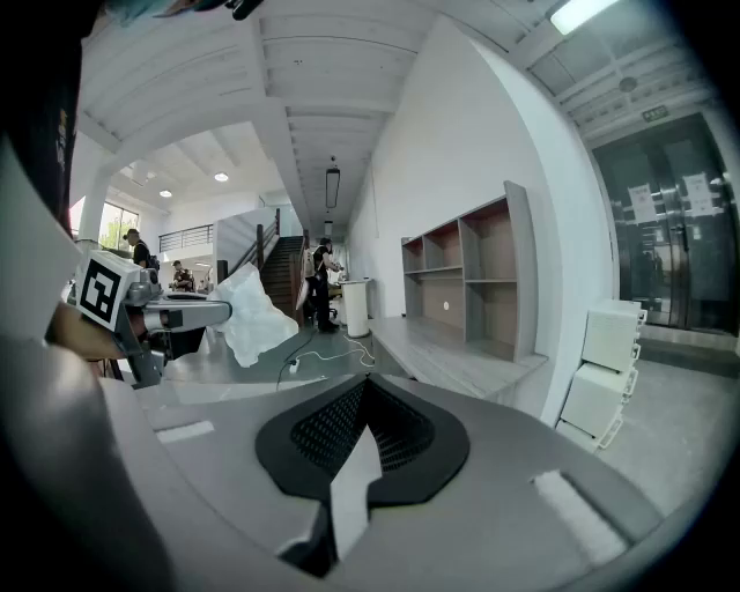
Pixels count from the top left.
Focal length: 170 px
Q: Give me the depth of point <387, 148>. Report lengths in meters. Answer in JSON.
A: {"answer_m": 1.609}
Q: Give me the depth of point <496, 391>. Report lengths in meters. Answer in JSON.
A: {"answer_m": 0.351}
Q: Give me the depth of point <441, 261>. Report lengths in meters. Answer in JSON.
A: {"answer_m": 1.001}
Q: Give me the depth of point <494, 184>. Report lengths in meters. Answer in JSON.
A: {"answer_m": 0.584}
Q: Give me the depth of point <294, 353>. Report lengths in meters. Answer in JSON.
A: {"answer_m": 1.787}
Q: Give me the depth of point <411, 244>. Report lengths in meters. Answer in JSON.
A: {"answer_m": 1.225}
